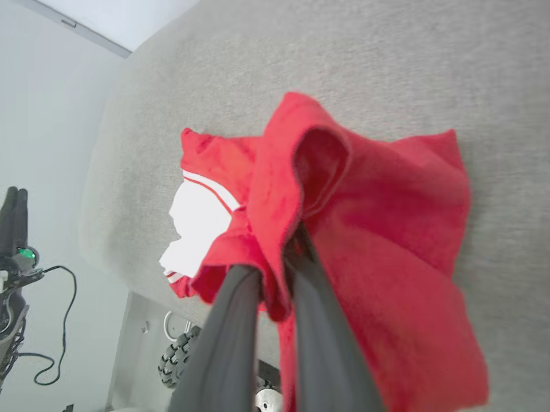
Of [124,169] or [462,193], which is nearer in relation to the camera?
[462,193]

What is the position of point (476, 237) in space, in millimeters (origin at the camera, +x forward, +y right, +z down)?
(168, 121, 19)

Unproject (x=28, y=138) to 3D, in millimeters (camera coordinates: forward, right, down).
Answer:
(757, -692, -191)

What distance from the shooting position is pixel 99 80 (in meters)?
0.877

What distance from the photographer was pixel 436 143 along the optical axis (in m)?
0.175

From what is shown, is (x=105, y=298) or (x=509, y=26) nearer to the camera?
(x=509, y=26)

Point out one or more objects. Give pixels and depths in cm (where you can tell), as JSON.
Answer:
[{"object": "black cable", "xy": [64, 329]}, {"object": "garment", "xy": [399, 217], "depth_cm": 16.9}]

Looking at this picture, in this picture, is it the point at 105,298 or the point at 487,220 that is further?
the point at 105,298

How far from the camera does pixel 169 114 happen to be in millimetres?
432

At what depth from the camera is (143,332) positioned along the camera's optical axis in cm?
111.7

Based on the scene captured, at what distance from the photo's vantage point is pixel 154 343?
3.480ft

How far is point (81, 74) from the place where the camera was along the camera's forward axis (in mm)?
836

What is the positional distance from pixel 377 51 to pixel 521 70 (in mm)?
101

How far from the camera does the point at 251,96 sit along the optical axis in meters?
0.312

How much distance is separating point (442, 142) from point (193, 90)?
0.342 metres

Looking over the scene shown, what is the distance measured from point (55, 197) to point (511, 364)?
1.041 metres

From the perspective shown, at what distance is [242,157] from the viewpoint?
0.926 ft

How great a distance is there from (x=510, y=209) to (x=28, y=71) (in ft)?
3.520
